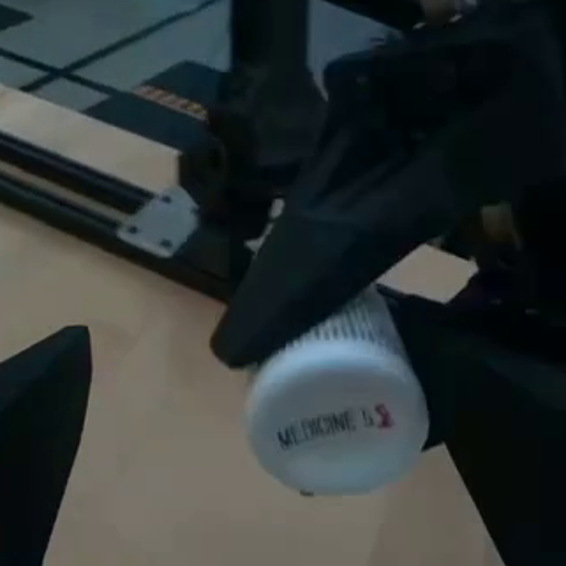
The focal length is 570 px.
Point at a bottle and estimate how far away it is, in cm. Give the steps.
Location: (335, 409)
Edge pixels: (250, 445), (412, 370)
Span in pixels = √((412 - 250)² + (445 - 370)²) = 179 px
True span ≈ 3.4 cm
Distance from the camera = focal length × true span / span in pixels = 570 × 3.4 / 179 = 10.8 cm
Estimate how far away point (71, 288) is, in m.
0.44
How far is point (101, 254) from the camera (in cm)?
47.8
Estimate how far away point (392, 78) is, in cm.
13.3
